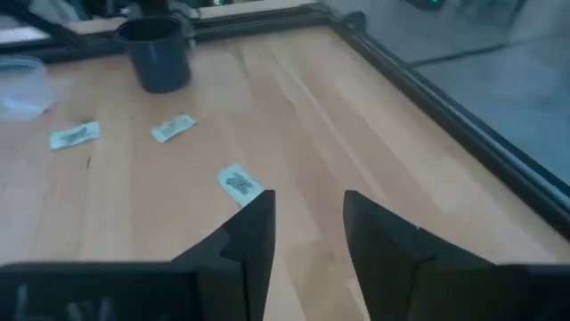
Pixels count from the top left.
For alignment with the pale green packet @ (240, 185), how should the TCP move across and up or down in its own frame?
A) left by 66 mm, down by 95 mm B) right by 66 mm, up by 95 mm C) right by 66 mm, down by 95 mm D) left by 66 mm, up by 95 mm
A
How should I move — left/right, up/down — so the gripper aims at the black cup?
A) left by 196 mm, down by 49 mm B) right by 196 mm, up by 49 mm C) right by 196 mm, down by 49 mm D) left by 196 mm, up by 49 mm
D
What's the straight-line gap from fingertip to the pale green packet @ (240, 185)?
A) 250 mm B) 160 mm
A
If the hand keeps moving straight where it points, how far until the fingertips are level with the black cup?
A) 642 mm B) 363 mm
B
